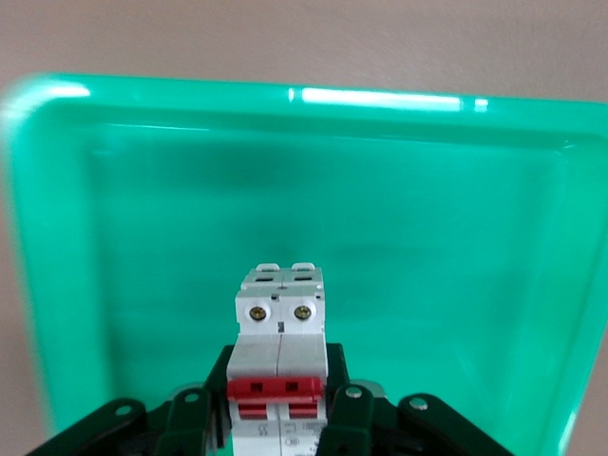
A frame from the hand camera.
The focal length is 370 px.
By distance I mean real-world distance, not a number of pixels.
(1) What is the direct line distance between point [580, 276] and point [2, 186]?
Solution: Just about 340 mm.
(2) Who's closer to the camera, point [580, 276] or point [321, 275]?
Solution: Point [321, 275] is the nearer one.
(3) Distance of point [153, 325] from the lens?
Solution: I'd say 244 mm.
